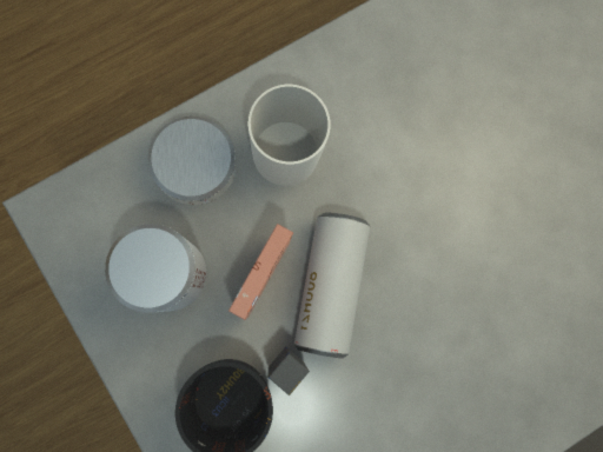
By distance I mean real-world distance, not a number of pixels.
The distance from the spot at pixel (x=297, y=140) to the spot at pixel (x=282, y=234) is 0.151 meters.
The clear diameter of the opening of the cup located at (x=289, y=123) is 0.067 meters.
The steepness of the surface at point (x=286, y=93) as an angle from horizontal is 90°.
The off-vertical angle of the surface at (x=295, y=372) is 90°.
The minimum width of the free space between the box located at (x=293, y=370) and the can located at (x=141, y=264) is 0.098 meters.
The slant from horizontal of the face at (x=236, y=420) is 0°.
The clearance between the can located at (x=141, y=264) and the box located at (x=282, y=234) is 0.038 meters.
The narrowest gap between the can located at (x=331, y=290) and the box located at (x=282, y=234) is 0.022 meters.
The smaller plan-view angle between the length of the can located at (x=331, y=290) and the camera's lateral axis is 80°.
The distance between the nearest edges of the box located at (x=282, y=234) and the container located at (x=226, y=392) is 0.038 meters.
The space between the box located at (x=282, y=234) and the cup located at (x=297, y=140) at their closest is 0.052 meters.
